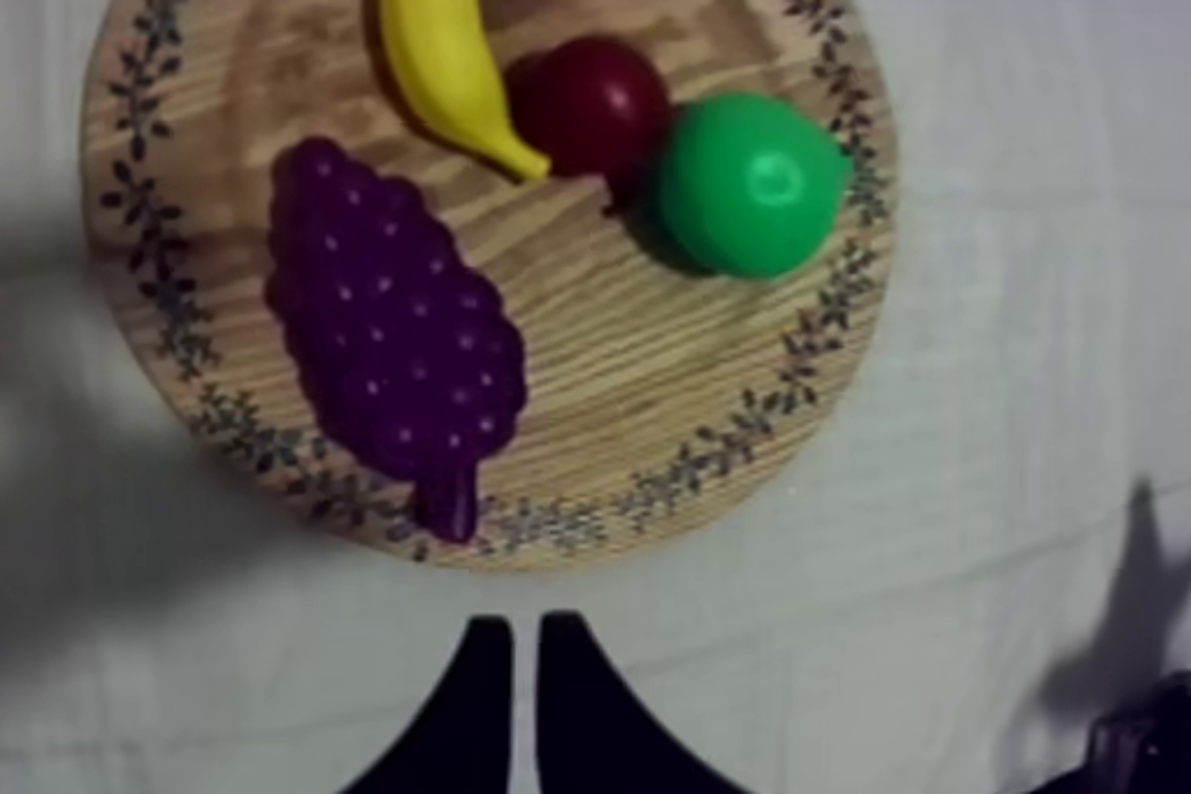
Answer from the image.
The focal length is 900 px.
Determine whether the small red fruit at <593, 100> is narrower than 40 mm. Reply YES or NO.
NO
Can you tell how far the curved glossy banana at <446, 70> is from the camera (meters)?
0.298 m
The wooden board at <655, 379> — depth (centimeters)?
34.9 cm
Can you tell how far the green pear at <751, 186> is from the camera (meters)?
0.297 m
